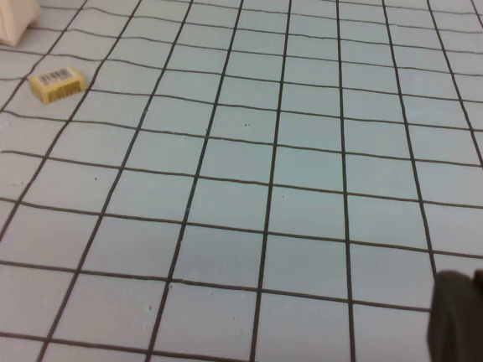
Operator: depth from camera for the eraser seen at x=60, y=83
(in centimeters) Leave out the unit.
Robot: 37.8
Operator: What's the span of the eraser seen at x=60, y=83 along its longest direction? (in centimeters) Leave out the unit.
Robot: 3.7
